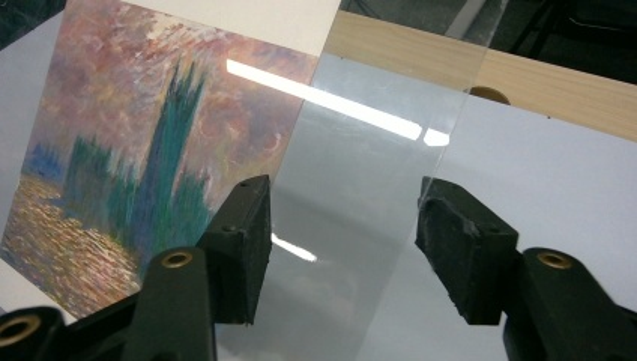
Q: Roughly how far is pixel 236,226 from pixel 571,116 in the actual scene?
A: About 0.356 meters.
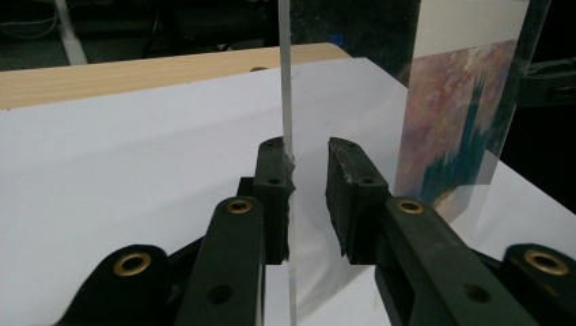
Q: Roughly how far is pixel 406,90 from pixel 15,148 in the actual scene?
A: About 0.350 meters.
